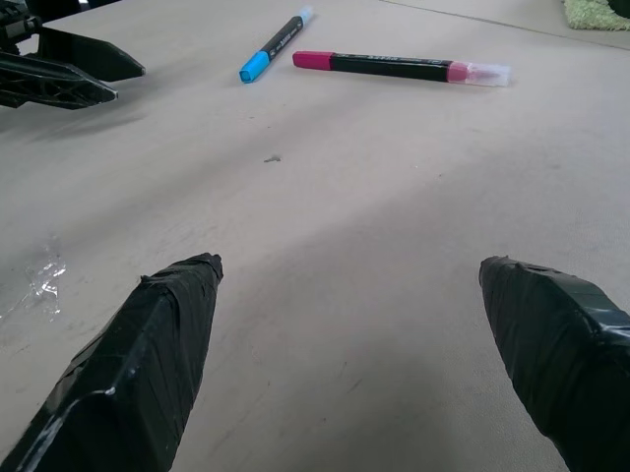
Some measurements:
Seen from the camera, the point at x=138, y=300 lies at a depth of 6.9 cm.
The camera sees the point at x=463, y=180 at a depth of 15.8 cm.
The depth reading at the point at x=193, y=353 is 8.1 cm.
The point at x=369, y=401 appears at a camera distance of 10.2 cm.
